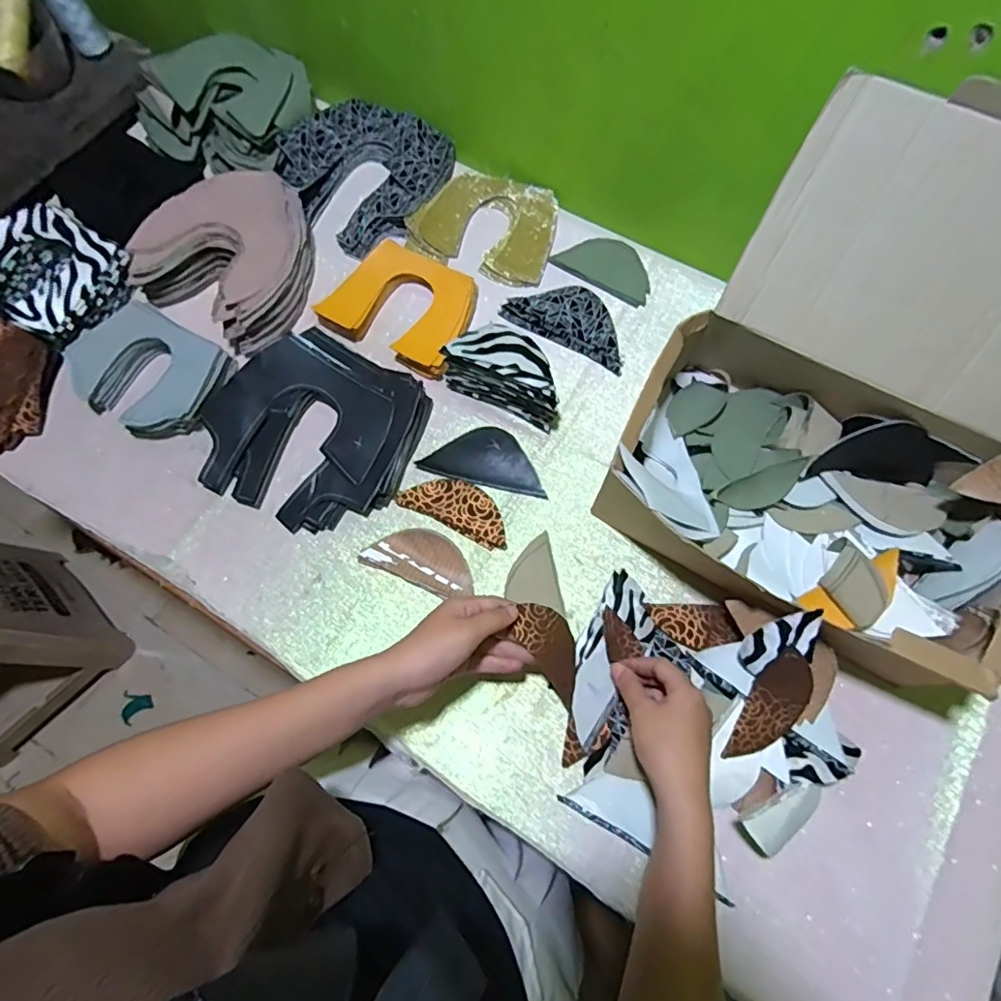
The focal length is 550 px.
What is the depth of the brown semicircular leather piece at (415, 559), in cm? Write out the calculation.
Endpoints: (365, 548), (473, 593)
Physical size ≈ 11.3 cm
Size in pixels = √((473 − 365)² + (593 − 548)²) = 117 px
Depth = focal length × physical size ÷ size in pixels = 550 × 11.3 ÷ 117 = 53.1 cm
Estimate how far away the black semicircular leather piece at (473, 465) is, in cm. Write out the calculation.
Endpoints: (415, 463), (544, 490)
Physical size ≈ 13.7 cm
Size in pixels = √((544 − 415)² + (490 − 463)²) = 132 px
Depth = focal length × physical size ÷ size in pixels = 550 × 13.7 ÷ 132 = 57.1 cm
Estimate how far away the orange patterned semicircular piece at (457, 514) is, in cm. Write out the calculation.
Endpoints: (398, 493), (506, 545)
Physical size ≈ 12.0 cm
Size in pixels = √((506 − 398)² + (545 − 493)²) = 120 px
Depth = focal length × physical size ÷ size in pixels = 550 × 12.0 ÷ 120 = 55.0 cm
